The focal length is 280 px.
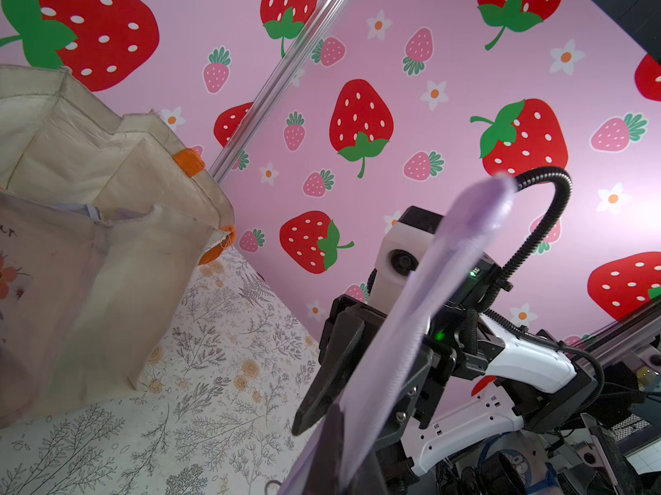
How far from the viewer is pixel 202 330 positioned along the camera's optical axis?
53.9 cm

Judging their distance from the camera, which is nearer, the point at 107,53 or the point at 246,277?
the point at 107,53

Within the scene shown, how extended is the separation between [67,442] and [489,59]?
3.040 ft

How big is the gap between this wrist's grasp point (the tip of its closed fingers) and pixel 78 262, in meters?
0.281

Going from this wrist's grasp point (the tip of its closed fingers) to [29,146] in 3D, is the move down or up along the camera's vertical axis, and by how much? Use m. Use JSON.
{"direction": "up", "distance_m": 0.162}

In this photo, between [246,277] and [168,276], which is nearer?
[168,276]

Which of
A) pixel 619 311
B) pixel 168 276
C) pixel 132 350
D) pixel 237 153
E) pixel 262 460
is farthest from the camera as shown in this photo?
pixel 237 153

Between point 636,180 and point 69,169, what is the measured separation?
980 millimetres

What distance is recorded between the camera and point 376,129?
28.13 inches

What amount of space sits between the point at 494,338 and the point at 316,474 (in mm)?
272

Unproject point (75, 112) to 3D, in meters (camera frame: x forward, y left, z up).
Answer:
(0.347, 0.295, 0.147)

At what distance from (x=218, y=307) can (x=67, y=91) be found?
0.396 meters

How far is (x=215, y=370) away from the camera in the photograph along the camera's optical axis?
19.72 inches

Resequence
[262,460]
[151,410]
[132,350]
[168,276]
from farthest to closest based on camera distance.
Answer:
[262,460]
[151,410]
[132,350]
[168,276]

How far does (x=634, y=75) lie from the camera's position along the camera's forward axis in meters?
0.520

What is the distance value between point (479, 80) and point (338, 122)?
34.4 cm

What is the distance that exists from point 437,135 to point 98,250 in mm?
670

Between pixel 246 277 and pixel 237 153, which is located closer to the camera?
pixel 246 277

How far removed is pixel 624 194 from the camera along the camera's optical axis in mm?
545

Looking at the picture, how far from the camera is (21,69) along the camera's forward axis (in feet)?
1.012

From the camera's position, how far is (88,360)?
13.16 inches

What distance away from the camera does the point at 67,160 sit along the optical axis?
1.239 ft

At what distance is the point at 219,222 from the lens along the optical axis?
424mm

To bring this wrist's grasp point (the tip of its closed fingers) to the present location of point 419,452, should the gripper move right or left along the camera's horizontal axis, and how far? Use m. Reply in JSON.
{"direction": "right", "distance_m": 0.146}

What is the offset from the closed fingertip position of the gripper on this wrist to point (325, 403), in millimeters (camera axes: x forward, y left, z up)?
(61, 9, -29)

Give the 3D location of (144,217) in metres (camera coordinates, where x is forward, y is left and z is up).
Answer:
(0.274, 0.174, 0.026)

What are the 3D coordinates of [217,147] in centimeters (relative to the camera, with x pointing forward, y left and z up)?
(81.9, 31.8, 26.5)
